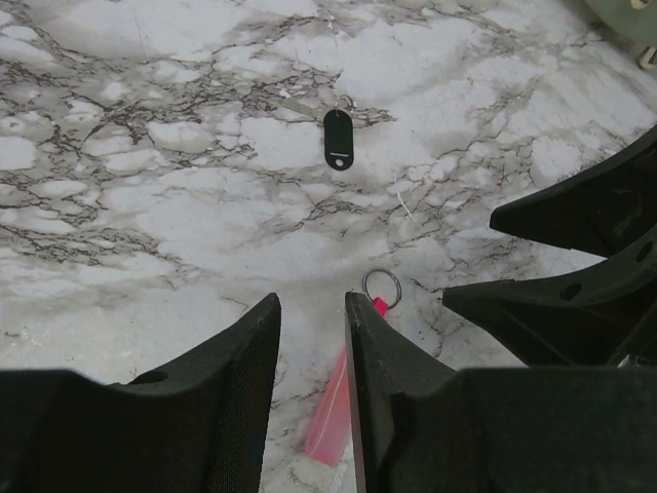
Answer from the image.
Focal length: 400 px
Q: how far are the fingertips from the tiny dark black-headed key? Roughly 18.7 cm.
